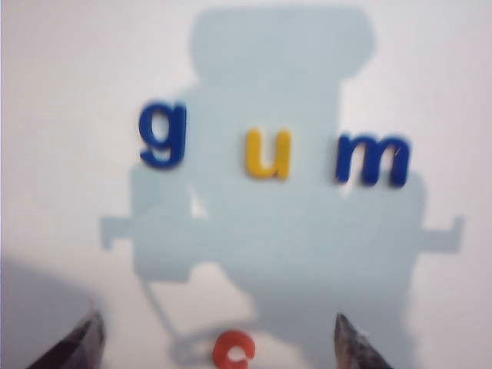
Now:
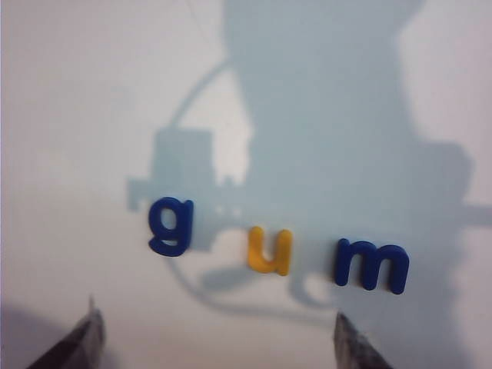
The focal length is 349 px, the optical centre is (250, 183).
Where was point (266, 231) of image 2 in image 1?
[264, 133]
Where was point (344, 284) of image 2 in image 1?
[346, 180]
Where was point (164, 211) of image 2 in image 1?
[155, 116]
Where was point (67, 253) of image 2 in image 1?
[47, 176]
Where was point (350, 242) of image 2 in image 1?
[350, 138]
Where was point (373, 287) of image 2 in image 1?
[375, 182]
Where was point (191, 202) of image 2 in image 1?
[183, 107]
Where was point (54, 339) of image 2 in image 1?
[30, 281]
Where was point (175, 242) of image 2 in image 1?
[169, 150]
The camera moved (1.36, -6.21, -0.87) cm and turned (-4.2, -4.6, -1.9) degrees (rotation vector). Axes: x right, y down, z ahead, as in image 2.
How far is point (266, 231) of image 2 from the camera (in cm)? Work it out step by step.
In image 1: (264, 133)
Lens distortion: small
Without the rotation = (264, 133) rotated by (4.2, 4.6, 1.9) degrees = (295, 107)
Shift in y = 107 - 231 = -124 px
Pixels from centre = 107 - 183 = -76 px
Depth = (focal length × move down - pixels from centre × move ahead) / shift = (349 × (-6.21) - (-76) × (-0.87)) / (-124) = (-2167.29 - 66.12) / (-124) = -2233.41 / (-124) = 18.0 cm
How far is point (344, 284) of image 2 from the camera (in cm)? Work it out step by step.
In image 1: (346, 180)
Lens distortion: small
Without the rotation = (346, 180) rotated by (4.2, 4.6, 1.9) degrees = (378, 158)
Shift in y = 158 - 284 = -126 px
Pixels from centre = 158 - 183 = -25 px
Depth = (focal length × move down - pixels from centre × move ahead) / shift = (349 × (-6.21) - (-25) × (-0.87)) / (-126) = (-2167.29 - 21.75) / (-126) = -2189.04 / (-126) = 17.4 cm
